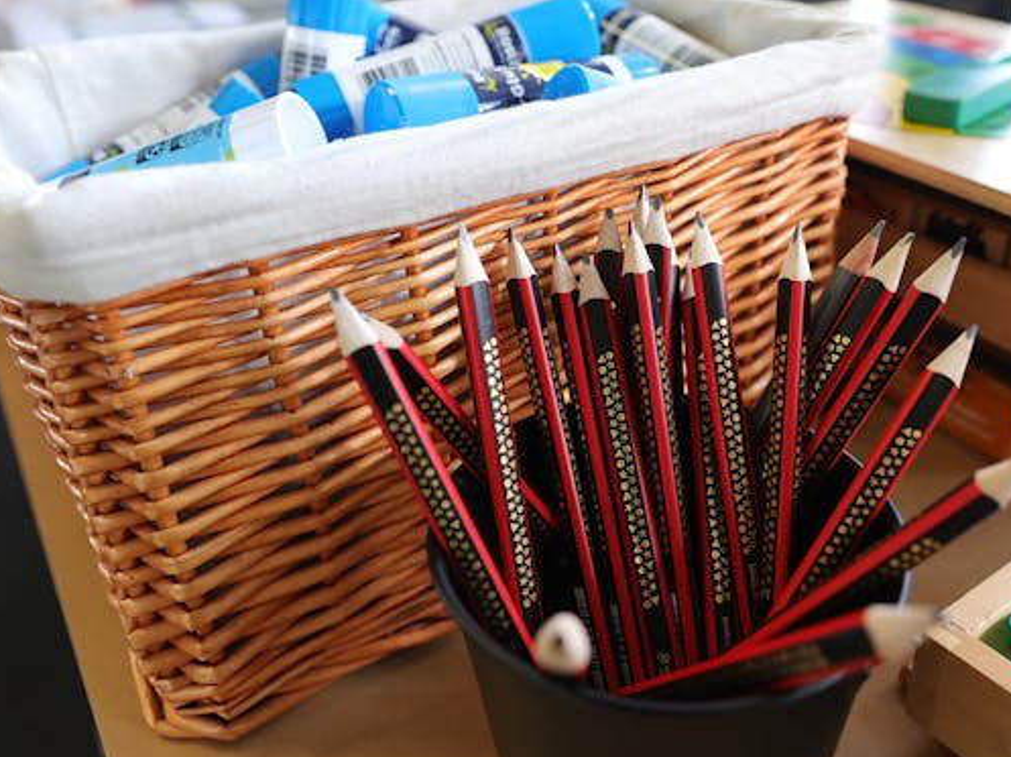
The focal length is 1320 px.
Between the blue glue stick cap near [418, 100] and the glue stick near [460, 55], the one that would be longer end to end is the glue stick.
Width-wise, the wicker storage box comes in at 24.8 centimeters.
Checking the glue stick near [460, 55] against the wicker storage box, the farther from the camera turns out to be the glue stick.
